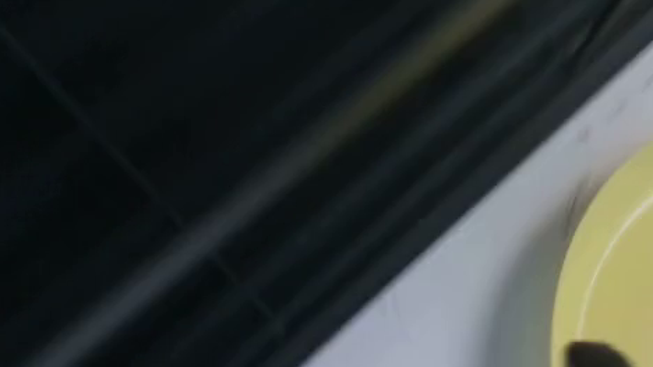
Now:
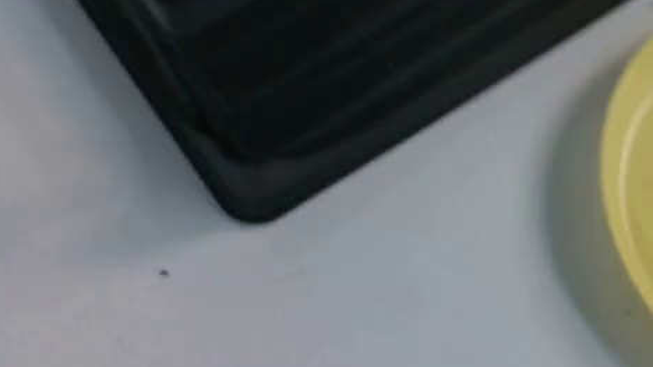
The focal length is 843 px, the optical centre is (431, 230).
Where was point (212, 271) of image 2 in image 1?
out of view
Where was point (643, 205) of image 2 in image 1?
out of view
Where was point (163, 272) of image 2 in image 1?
out of view
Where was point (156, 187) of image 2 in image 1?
out of view
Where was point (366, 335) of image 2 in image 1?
out of view
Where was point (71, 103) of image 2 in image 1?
out of view
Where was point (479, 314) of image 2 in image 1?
out of view
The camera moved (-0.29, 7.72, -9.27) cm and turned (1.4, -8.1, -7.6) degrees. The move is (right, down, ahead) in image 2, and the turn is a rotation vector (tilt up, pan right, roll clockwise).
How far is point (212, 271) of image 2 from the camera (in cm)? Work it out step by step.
Match in image 1: out of view, so can't triangulate
Depth by eye ≈ 33.9 cm
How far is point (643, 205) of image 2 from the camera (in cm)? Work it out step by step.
Match in image 1: out of view, so can't triangulate
Depth by eye ≈ 34.6 cm
